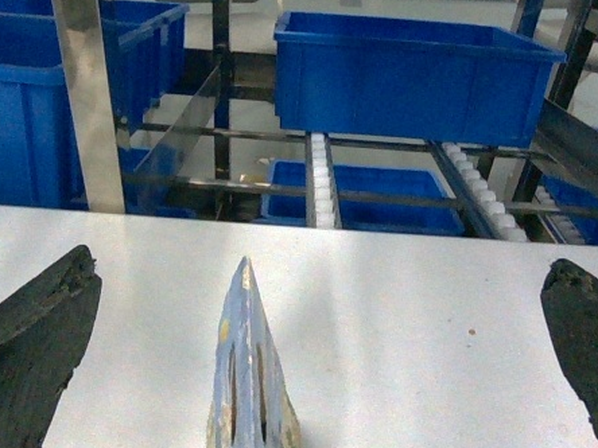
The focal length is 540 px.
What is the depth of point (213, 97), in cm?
109.7
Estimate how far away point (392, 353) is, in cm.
41.0
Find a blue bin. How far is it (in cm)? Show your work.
Position in the image: (482, 85)
Endpoints: (276, 69), (545, 89)
Size in pixels = sqrt((545 - 276)**2 + (89 - 69)**2) = 270 px
True size ~ 44.1 cm
Depth = focal length * true size / size in pixels = 540 * 44.1 / 270 = 88.2 cm
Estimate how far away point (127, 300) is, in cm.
44.7
